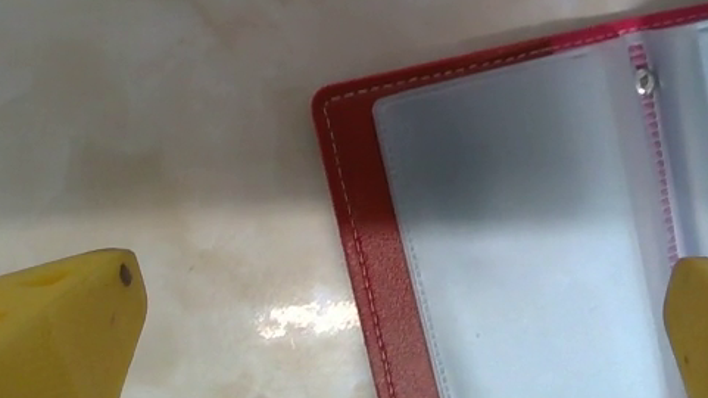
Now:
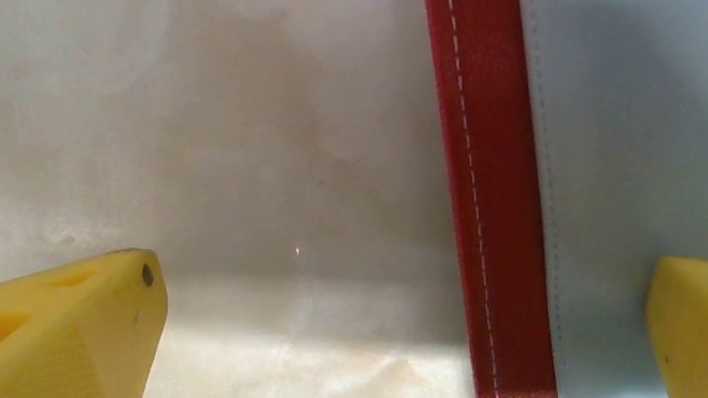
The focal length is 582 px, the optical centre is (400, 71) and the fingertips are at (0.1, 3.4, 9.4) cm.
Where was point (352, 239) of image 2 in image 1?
[218, 309]
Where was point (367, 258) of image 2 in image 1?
[230, 322]
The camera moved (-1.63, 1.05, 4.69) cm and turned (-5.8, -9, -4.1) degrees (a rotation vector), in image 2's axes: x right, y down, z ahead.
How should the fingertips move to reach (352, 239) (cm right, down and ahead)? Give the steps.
In image 1: (218, 309)
Lens distortion: small
Corrected for the turn = (218, 309) rotated by (5.8, 9, 4.1) degrees = (306, 226)
Parallax in x = 306 − 352 = -46 px
Pixels from centre = 306 − 400 = -94 px
Depth = (focal length × move right − pixels from centre × move ahead) / parallax = (582 × (-1.63) − (-94) × 4.69) / (-46) = (-948.66 − (-440.86)) / (-46) = -507.8 / (-46) = 11.0 cm
Right of the camera = (x − centre x) × depth / focal length = (352 − 400) × 11.0 / 582 = -0.9 cm
Down from the camera = (y − centre y) × depth / focal length = (239 − 71) × 11.0 / 582 = 3.2 cm
Offset = (right, down, depth) − fingertips = (-0.9, 3.2, 11.0) − (0.1, 3.4, 9.4) = (-1.0, -0.2, 1.6) cm
Is that point where the fingertips would close? no
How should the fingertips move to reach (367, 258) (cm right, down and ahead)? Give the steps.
In image 1: (230, 322)
Lens distortion: small
Corrected for the turn = (230, 322) rotated by (5.8, 9, 4.1) degrees = (316, 239)
Parallax in x = 316 − 367 = -51 px
Pixels from centre = 316 − 400 = -84 px
Depth = (focal length × move right − pixels from centre × move ahead) / parallax = (582 × (-1.63) − (-84) × 4.69) / (-51) = (-948.66 − (-393.96)) / (-51) = -554.7 / (-51) = 10.9 cm
Right of the camera = (x − centre x) × depth / focal length = (367 − 400) × 10.9 / 582 = -0.6 cm
Down from the camera = (y − centre y) × depth / focal length = (258 − 71) × 10.9 / 582 = 3.5 cm
Offset = (right, down, depth) − fingertips = (-0.6, 3.5, 10.9) − (0.1, 3.4, 9.4) = (-0.7, 0.1, 1.5) cm
Is that point where the fingertips would close? maybe
